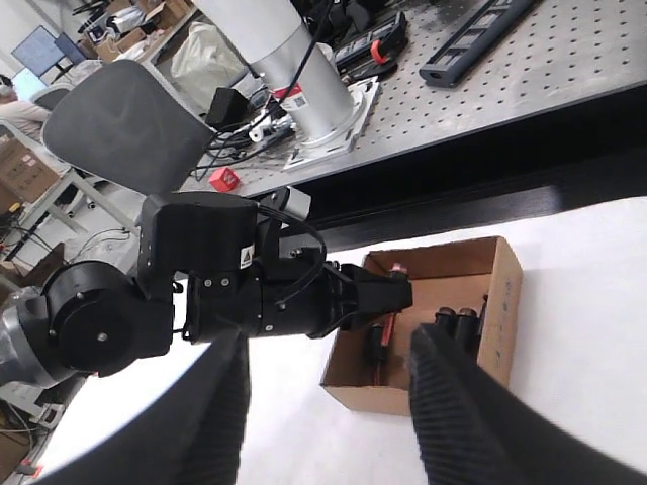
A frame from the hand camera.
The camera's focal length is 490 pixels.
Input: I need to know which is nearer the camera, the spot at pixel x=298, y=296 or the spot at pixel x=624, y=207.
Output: The spot at pixel x=298, y=296
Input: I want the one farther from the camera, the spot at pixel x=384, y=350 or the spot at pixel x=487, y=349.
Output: The spot at pixel x=384, y=350
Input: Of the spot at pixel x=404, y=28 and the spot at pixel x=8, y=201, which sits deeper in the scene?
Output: The spot at pixel x=8, y=201
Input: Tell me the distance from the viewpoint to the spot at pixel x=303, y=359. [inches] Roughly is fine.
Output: Roughly 22in
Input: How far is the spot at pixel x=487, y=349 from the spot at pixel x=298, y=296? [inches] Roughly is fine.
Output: Roughly 6in
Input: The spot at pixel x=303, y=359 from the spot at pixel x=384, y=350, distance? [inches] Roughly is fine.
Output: Roughly 4in
